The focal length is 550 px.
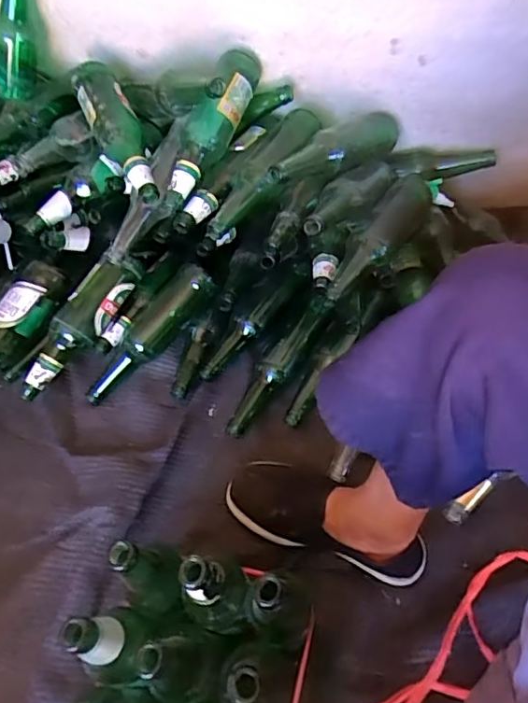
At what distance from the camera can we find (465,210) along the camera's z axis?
0.89m

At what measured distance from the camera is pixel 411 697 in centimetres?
59.6

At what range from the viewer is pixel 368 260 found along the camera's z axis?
0.71 m

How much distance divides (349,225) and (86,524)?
540 millimetres

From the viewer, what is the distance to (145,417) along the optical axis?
84.4 cm

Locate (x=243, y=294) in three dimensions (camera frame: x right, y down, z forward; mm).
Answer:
(-31, -88, 838)

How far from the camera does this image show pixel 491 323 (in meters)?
0.34

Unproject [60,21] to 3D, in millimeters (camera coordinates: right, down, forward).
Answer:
(-316, -514, 830)

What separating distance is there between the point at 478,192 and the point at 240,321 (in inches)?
17.63

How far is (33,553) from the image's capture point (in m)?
0.74

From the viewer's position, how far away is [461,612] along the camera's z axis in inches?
25.75

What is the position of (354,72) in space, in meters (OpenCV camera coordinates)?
(0.136, -0.420, 0.792)

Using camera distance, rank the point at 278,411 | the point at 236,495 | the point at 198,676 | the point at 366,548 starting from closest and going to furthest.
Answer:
1. the point at 198,676
2. the point at 366,548
3. the point at 236,495
4. the point at 278,411

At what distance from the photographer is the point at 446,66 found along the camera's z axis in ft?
2.44

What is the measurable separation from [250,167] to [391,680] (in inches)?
26.43

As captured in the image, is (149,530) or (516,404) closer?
(516,404)

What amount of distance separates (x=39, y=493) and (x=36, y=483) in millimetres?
18

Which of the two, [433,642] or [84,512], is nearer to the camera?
[433,642]

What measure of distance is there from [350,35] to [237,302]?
0.42 m

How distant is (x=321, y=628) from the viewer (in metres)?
0.69

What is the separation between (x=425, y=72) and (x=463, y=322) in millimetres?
568

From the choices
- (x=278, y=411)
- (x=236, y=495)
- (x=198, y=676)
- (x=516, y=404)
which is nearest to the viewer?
(x=516, y=404)

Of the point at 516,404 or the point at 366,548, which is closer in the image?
the point at 516,404
